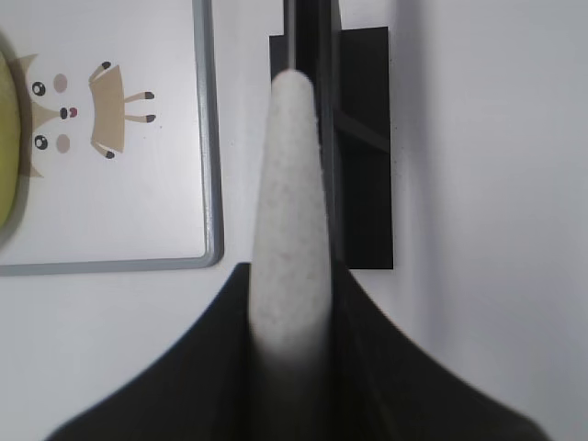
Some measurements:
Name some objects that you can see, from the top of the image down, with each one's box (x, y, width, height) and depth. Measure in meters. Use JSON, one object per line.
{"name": "white tray with cartoon", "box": [0, 0, 222, 276], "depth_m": 0.317}
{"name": "yellow round object", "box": [0, 53, 21, 174], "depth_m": 0.310}

